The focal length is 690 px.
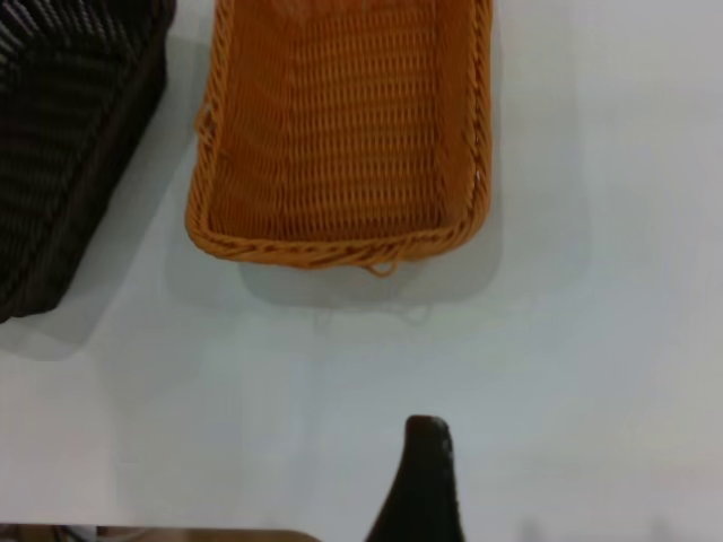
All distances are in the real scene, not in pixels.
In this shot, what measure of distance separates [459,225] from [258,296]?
7.12 inches

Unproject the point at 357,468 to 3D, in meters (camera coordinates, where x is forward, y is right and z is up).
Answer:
(0.454, 0.001, -0.126)

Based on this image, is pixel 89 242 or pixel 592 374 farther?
pixel 89 242

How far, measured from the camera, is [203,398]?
49.4 centimetres

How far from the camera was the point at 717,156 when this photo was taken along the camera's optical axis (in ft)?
1.571

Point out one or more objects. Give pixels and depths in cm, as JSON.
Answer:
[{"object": "brown basket", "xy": [345, 125], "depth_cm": 54.4}]

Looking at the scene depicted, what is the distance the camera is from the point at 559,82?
524 millimetres

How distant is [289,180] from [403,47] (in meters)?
0.145

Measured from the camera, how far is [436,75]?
1.792 feet

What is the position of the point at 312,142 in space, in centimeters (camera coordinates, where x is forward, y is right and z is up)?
(54.4, -3.4, 10.6)

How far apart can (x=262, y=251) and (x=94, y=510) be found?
227 mm

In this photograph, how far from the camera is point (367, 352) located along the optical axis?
48.0cm

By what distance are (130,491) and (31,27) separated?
42.5 cm

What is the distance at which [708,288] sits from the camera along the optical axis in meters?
0.449

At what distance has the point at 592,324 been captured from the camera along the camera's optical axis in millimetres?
456

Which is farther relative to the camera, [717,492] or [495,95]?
[495,95]

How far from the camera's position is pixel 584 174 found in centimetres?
49.4
